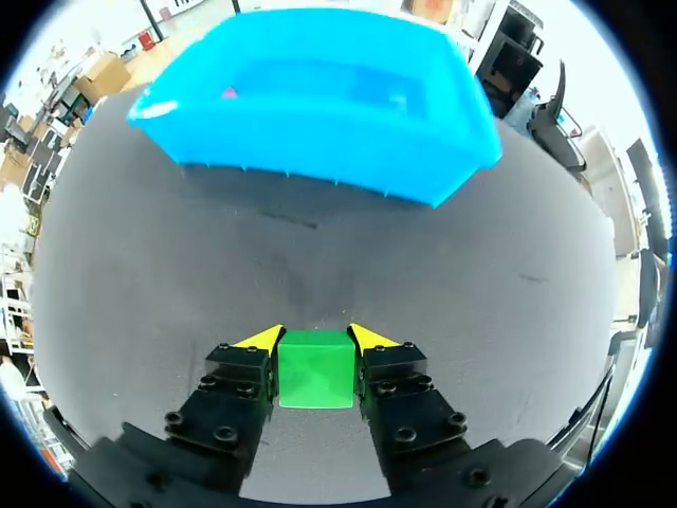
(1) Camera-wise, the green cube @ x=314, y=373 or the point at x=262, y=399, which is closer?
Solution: The point at x=262, y=399.
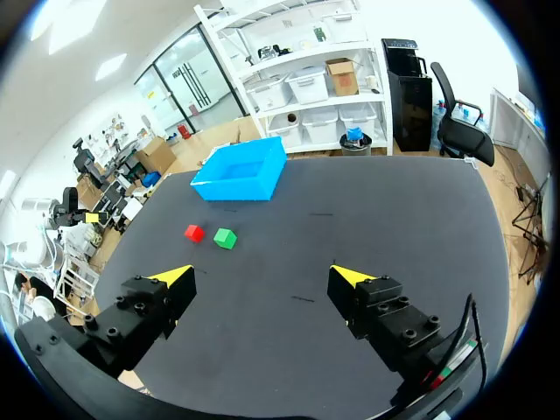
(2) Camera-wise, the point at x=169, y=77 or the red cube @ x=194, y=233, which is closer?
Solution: The red cube @ x=194, y=233.
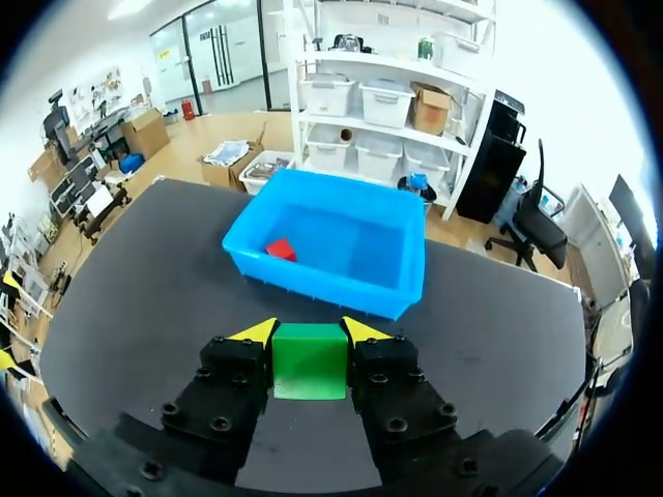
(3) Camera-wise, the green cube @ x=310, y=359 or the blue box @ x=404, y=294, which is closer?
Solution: The green cube.
